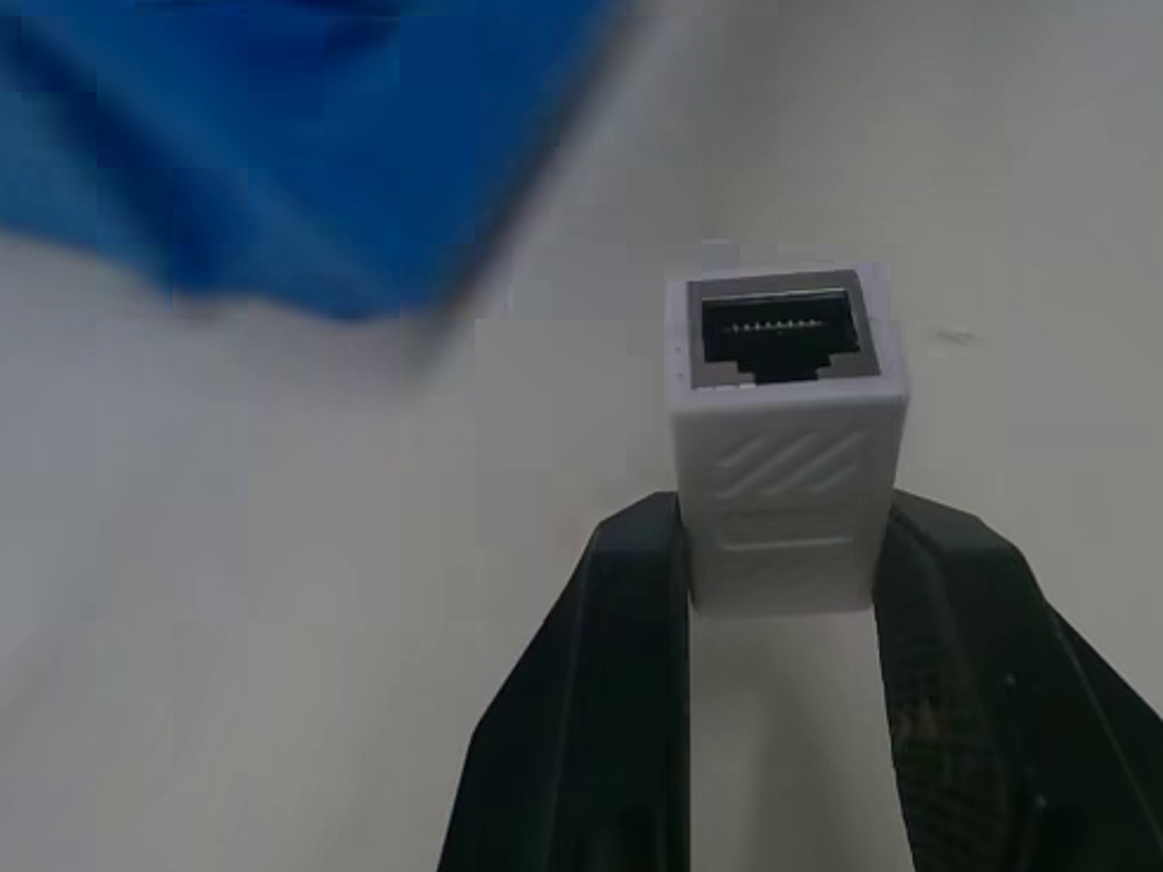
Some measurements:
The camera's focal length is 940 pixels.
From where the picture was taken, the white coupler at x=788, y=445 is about 8 cm away.
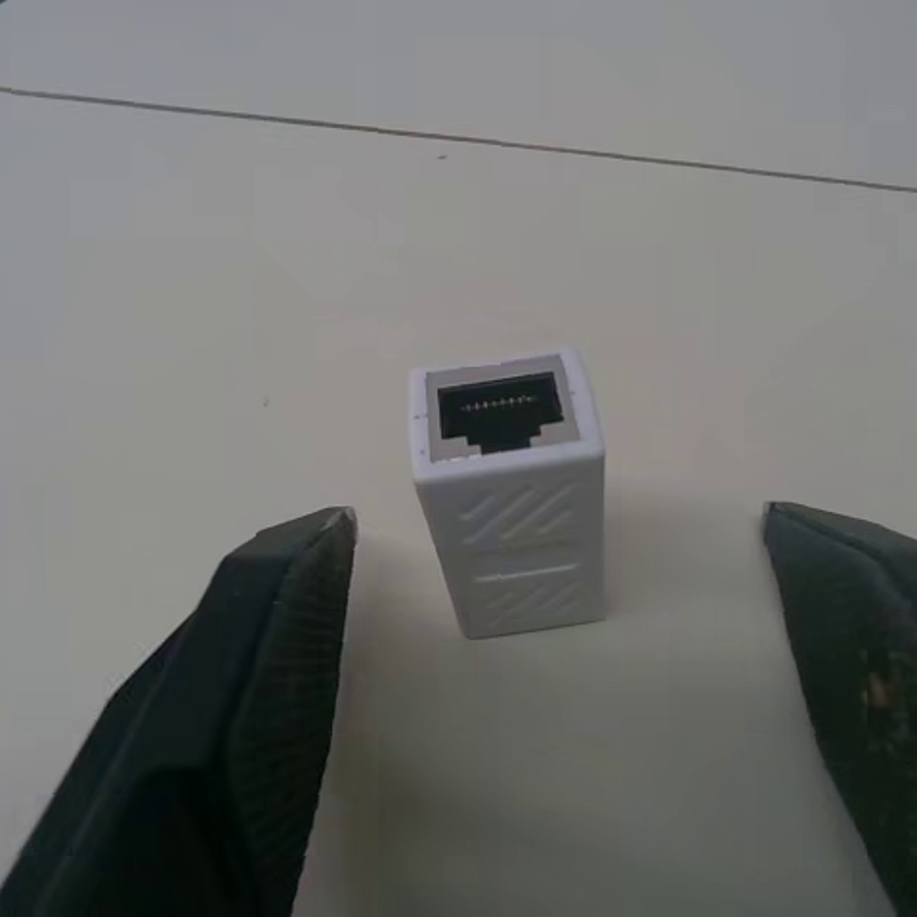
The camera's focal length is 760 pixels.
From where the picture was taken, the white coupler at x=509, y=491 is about 8 cm away.
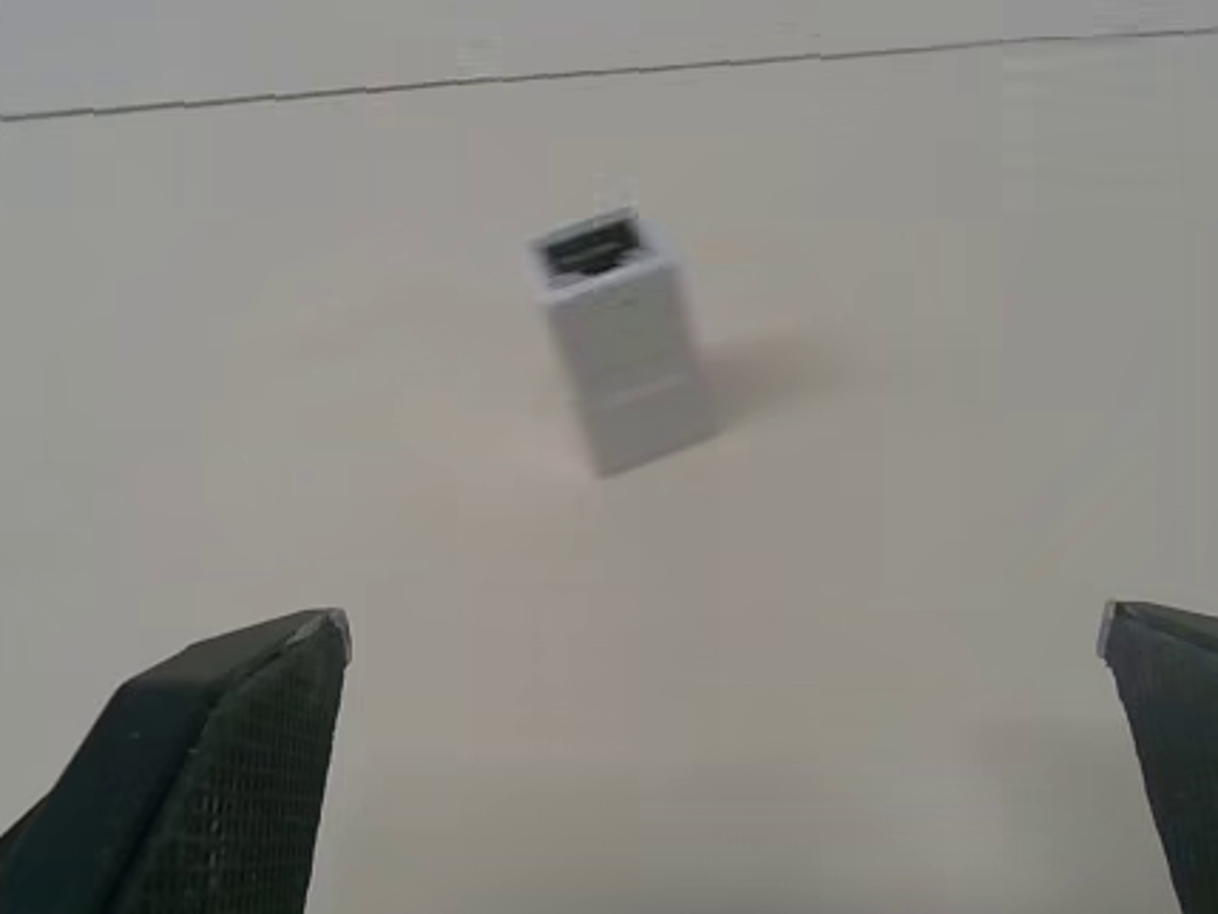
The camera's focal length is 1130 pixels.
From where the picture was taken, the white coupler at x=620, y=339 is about 15 cm away.
